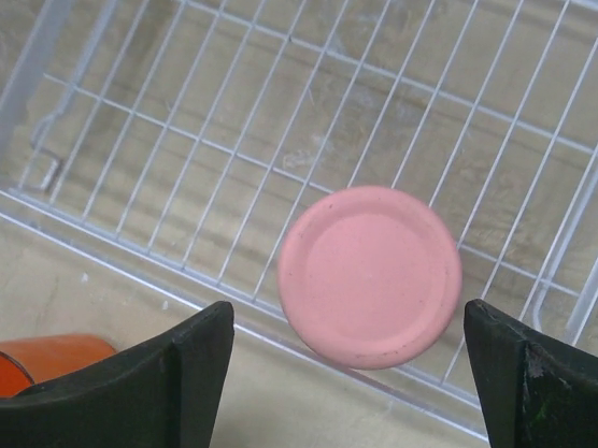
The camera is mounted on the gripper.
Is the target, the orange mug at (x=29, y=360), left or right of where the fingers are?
Left
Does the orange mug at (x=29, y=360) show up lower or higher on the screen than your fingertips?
Lower
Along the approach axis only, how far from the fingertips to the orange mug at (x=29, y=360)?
0.031 metres
